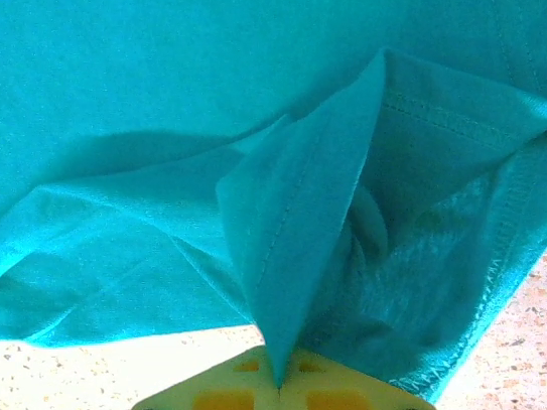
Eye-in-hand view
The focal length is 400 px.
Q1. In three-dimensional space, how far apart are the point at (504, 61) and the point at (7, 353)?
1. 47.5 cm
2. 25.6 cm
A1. 2

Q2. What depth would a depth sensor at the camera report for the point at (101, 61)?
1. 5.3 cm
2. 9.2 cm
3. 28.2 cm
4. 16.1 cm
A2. 4

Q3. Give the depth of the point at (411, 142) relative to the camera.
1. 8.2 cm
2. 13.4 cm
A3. 2

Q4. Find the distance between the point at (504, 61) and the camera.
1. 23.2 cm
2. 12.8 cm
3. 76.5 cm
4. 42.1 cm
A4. 2

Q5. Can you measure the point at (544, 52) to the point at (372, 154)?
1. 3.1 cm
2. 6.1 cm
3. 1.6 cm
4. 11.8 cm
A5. 2

